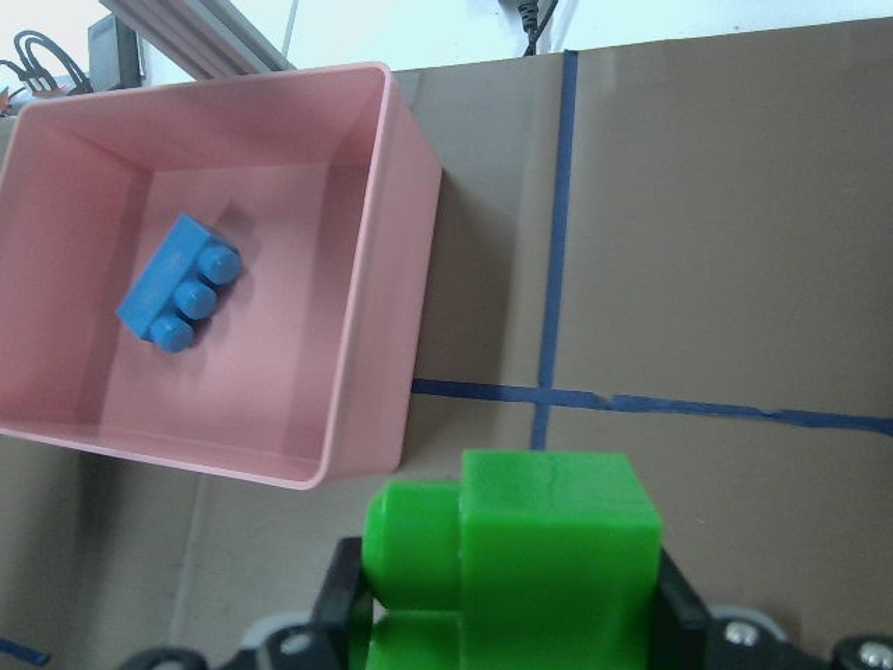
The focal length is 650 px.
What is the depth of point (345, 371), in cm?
33.6
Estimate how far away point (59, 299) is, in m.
0.519
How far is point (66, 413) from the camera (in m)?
0.525
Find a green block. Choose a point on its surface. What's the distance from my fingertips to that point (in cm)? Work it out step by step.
Where the fingertips would meet: at (497, 568), depth ≈ 16.0 cm
Green block: at (540, 550), depth ≈ 11.3 cm
Ahead = object depth − fingertip depth = 11.3 − 16.0 = -4.7 cm
Right of the fingertips ≈ 0.4 cm
Down from the fingertips ≈ -2.0 cm
Total distance = √(ahead² + right² + down²) = √((-4.7)² + 0.4² + (-2.0)²) = 5.1 cm
